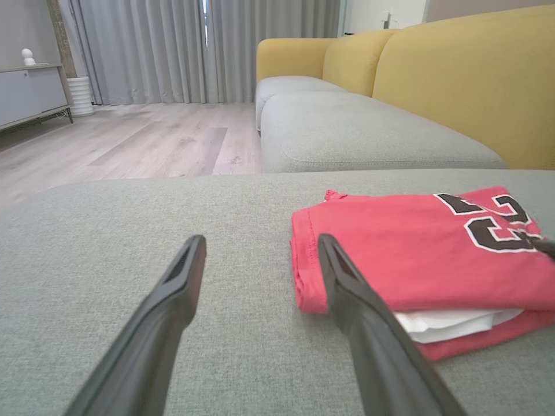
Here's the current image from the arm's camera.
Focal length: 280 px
The range from the camera to the point at (41, 312) is 19 cm.
From the lens, the point at (0, 192) is about 120 cm away.
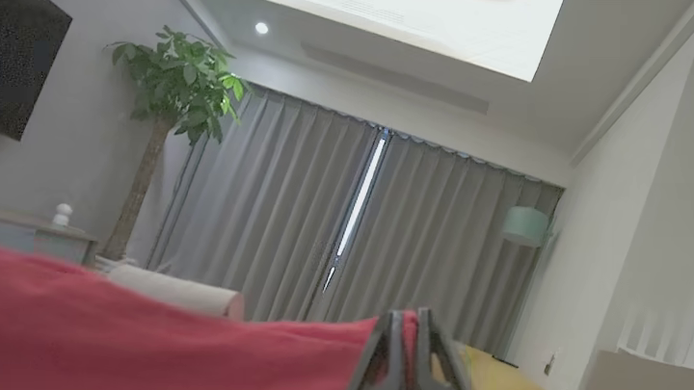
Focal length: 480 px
The range from the camera to the point at (133, 17) is 335 cm.
From the lens, the point at (576, 55) is about 261 cm away.
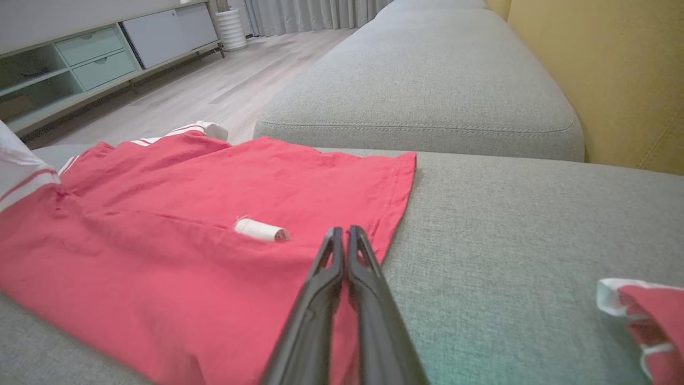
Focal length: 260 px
The range from the camera to the point at (54, 88) is 146 cm.
From the lens, the point at (387, 90) is about 44 cm away.
